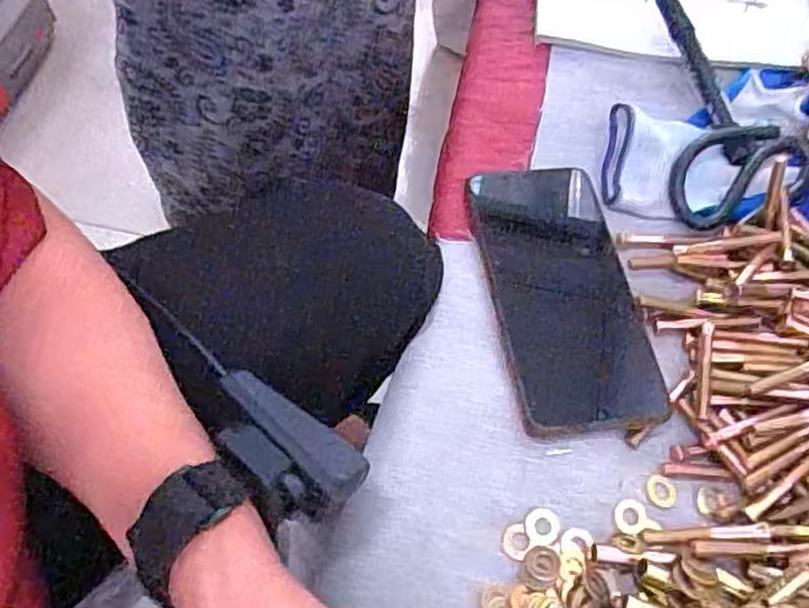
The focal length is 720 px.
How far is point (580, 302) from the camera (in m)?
0.403
